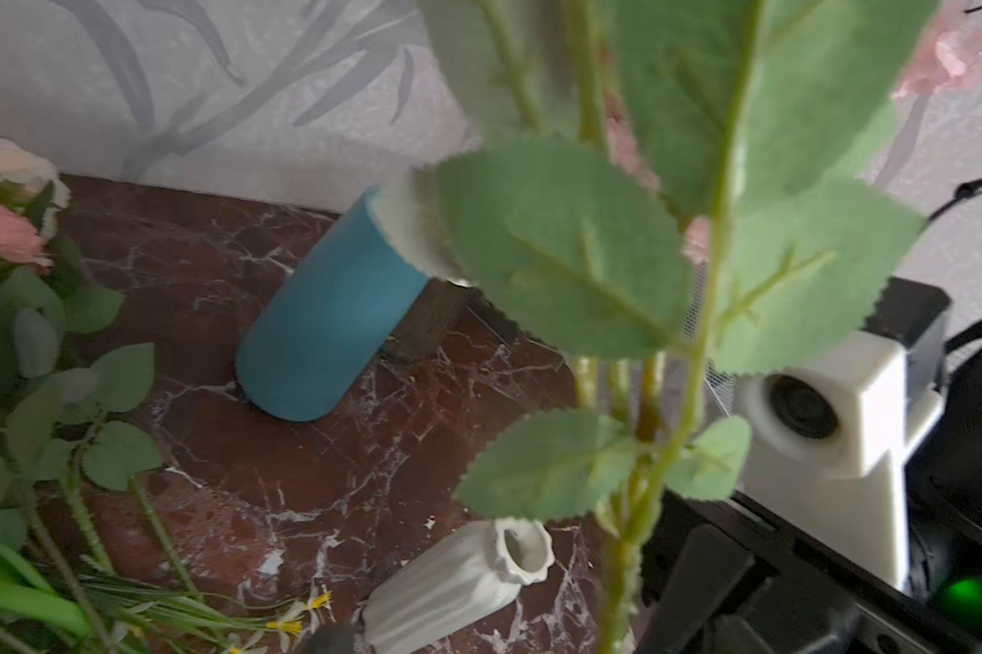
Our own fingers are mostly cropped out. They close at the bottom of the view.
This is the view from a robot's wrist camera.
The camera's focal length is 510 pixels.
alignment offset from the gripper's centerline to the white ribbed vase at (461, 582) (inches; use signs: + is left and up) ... +1.9, -7.8
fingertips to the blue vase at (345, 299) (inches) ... 13.1
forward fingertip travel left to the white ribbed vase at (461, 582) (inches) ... 7.3
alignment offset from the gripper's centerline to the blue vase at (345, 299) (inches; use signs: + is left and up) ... +5.5, -1.9
